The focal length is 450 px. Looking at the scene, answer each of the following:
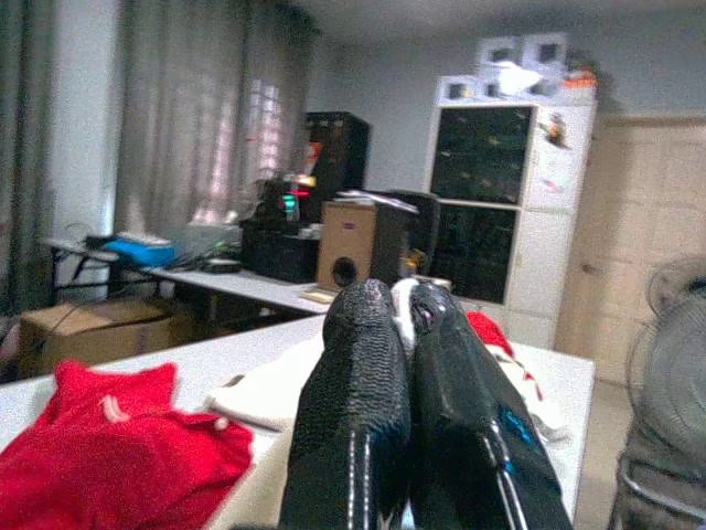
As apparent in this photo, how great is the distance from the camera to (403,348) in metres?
0.076

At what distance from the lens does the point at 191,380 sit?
0.684 m

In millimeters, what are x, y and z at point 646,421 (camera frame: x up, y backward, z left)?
(-292, -852, -561)

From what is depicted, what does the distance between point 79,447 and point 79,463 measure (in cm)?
1.1

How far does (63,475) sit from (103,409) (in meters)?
0.154

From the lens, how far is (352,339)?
0.234 ft

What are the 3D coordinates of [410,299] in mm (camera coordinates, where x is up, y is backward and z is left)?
(-6, -88, -11)

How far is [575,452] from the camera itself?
62.0 cm

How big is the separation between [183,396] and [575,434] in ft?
1.966

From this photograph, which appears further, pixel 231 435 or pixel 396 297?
pixel 231 435

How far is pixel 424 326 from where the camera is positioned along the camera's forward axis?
0.262ft

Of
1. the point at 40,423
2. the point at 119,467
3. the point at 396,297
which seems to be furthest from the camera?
the point at 40,423

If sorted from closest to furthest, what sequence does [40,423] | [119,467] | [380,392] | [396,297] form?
[380,392] < [396,297] < [119,467] < [40,423]

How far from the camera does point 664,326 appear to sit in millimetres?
860

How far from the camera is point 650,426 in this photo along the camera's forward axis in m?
0.851

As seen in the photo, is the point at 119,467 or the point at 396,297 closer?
the point at 396,297

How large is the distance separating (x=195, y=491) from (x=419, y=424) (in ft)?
1.196

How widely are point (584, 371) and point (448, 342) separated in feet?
3.470

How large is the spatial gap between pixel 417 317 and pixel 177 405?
0.594 meters

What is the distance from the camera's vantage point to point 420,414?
0.065m

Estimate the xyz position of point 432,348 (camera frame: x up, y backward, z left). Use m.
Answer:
(-0.013, -0.073, -0.013)

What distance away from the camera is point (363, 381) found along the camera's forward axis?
0.206ft

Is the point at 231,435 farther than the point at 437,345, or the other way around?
the point at 231,435
